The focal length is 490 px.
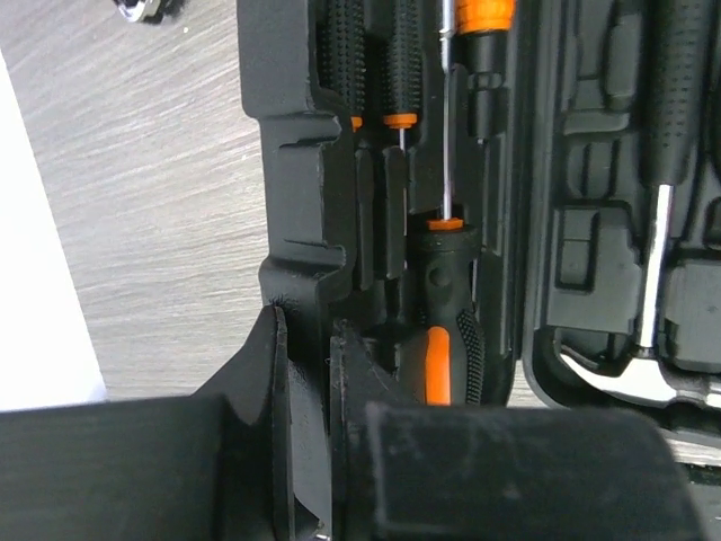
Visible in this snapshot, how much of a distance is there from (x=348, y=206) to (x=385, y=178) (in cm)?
2.1

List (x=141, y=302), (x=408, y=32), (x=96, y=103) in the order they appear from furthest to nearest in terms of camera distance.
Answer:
(x=141, y=302) → (x=96, y=103) → (x=408, y=32)

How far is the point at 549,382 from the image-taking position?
255 mm

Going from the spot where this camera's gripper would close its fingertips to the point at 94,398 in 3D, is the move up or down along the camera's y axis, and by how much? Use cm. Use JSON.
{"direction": "down", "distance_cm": 12.6}

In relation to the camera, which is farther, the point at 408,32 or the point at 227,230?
the point at 227,230

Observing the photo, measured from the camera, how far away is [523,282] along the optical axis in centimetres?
24.5

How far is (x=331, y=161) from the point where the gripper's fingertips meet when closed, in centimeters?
5.4

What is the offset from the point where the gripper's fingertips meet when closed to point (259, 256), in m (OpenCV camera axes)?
(-0.063, -0.029, 0.217)

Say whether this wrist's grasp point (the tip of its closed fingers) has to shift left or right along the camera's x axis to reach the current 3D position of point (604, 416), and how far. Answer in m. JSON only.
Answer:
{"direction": "right", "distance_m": 0.031}

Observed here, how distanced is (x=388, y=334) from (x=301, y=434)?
0.040 meters

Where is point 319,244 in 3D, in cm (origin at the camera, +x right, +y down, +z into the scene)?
(-1.1, -0.7, 12.2)

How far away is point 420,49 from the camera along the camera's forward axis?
0.153 meters

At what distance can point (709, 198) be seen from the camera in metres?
0.218

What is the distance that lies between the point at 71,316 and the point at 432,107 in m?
0.510

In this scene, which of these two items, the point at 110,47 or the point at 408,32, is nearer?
the point at 408,32

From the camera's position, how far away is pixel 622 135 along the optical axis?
223 mm

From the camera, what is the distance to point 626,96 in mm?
215

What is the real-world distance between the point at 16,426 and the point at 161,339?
1.473 ft

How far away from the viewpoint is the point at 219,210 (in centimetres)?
37.3

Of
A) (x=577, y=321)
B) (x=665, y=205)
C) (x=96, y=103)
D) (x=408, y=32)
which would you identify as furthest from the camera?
(x=96, y=103)

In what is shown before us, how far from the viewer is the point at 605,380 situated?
0.249 m

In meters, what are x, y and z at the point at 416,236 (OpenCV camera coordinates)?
(0.019, -0.012, 0.172)

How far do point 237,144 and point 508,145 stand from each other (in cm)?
21.0

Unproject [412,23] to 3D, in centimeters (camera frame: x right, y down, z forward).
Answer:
(1.6, -7.5, 14.9)

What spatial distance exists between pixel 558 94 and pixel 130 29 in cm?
32.6

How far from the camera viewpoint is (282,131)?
0.122 meters
